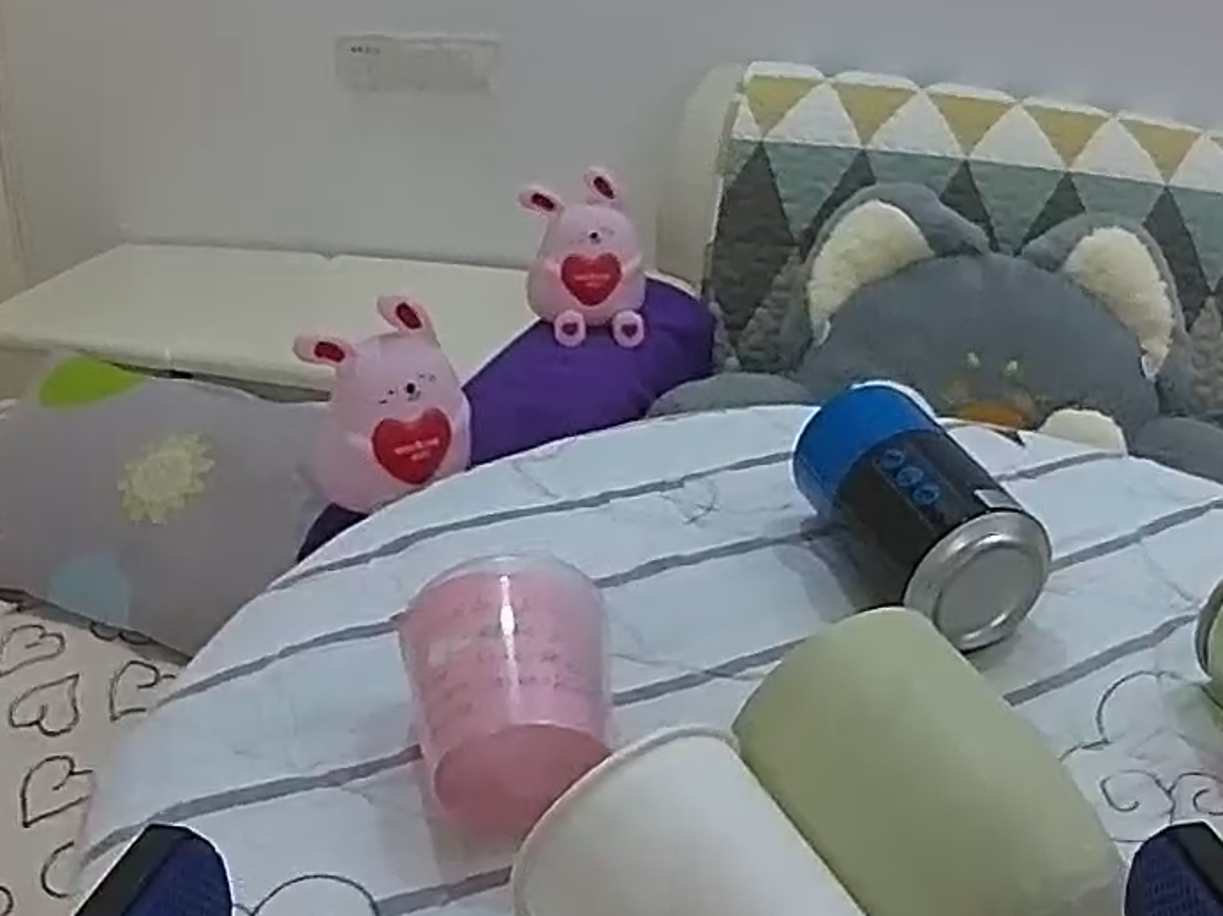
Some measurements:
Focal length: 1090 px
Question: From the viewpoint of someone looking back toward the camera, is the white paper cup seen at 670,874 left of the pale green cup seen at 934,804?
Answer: No.

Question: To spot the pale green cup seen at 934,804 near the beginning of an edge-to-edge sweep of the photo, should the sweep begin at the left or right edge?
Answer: Right.

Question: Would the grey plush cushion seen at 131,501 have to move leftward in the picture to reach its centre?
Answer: No.

